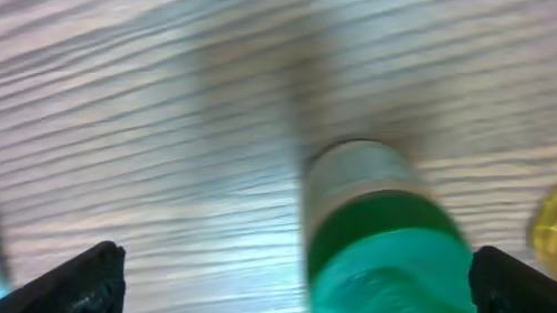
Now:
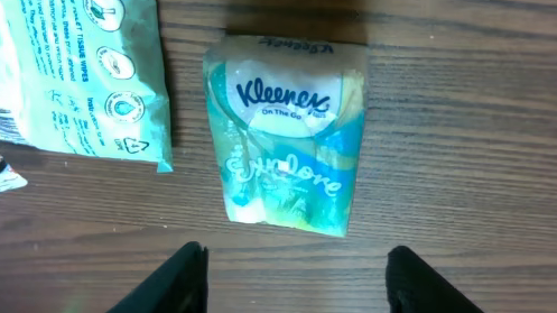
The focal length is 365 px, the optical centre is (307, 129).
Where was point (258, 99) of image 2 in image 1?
out of view
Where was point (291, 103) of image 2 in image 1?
out of view
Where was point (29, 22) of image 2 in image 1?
out of view
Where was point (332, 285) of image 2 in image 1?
out of view
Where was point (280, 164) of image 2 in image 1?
out of view
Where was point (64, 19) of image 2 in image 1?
out of view
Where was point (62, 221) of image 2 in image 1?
out of view
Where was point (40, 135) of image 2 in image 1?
out of view
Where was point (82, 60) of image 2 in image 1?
out of view
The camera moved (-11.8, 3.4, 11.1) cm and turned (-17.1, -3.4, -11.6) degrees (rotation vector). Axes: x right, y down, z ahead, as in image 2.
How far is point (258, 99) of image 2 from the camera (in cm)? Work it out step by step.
Match in image 1: out of view, so can't triangulate
Depth by eye: about 11.4 cm
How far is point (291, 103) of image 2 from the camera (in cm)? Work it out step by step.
Match in image 1: out of view, so can't triangulate
Depth by eye: about 11.2 cm
